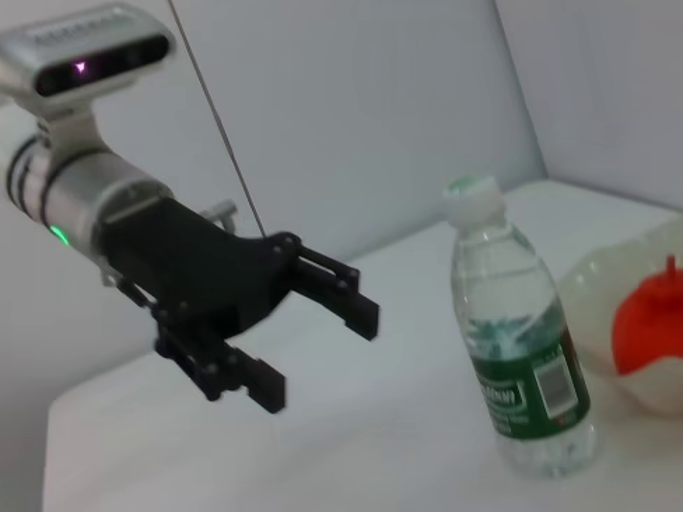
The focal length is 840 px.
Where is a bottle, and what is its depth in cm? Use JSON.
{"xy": [507, 305], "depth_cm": 46.4}
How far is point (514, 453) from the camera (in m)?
0.491
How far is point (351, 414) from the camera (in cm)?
63.2
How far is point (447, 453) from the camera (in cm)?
54.6
